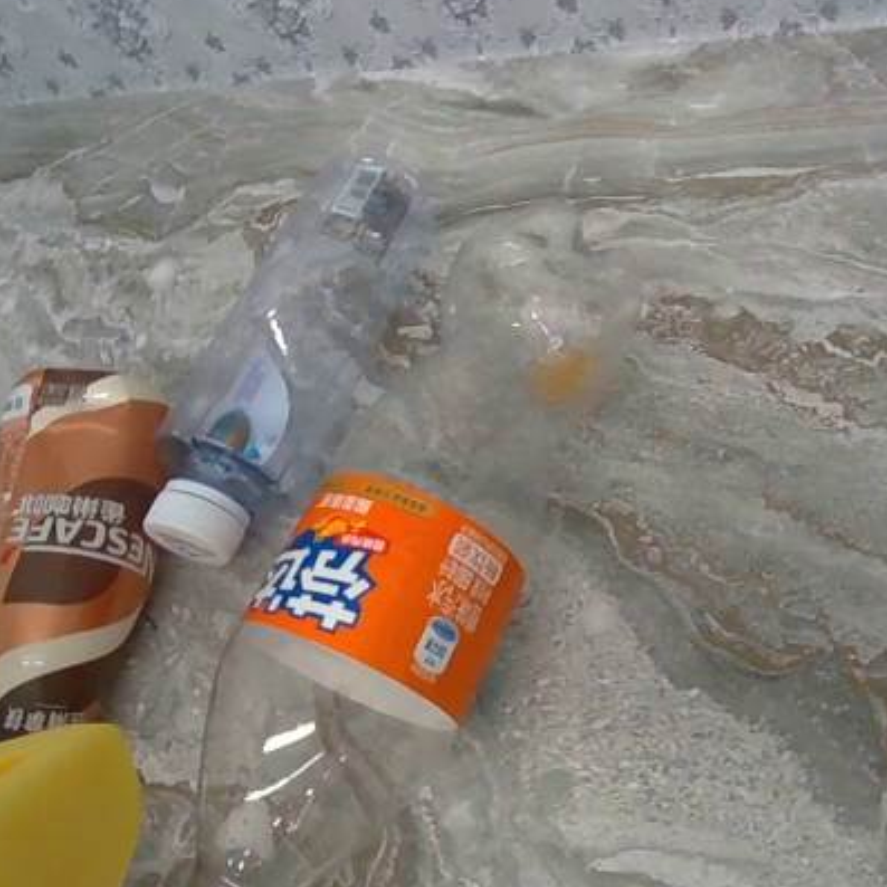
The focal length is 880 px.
Q1. Holding the brown coffee bottle at (59, 566) still, which way must the gripper be shifted, right or left as the camera sees it, to end up at the brown coffee bottle at (59, 566)?
A1. left

Q2. Which way in the image would the blue label at (262, 405) need to slide to cover the brown coffee bottle at (59, 566), left or right?
A2. left

Q3. If the gripper sweeps from the far left of the camera view to the far right, does it pass the blue label at (262, 405) before or after passing its current position?
A3. before

Q4. If your eyes travel up the frame, which of the orange-labelled bottle at (380, 597) or the blue label at (262, 405) is the final one they meet?
A4. the blue label

